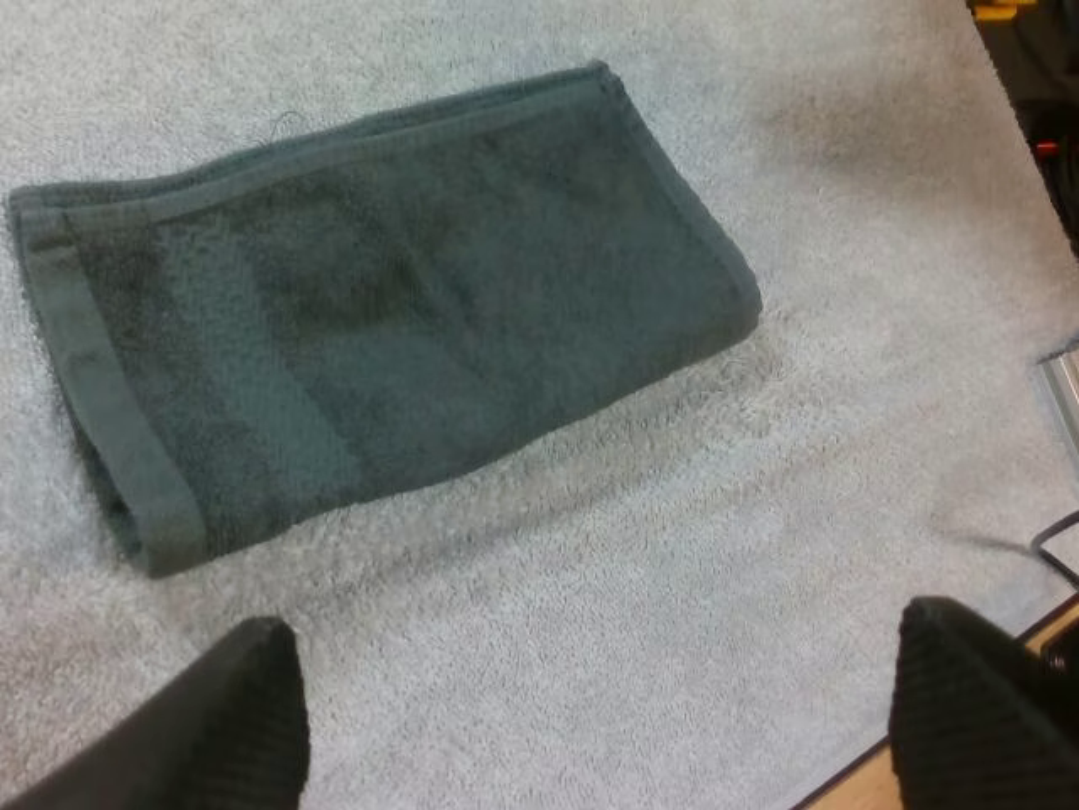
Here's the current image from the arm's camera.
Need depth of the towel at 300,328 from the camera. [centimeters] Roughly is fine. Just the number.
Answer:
38
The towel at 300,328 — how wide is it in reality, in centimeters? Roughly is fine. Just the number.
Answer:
15
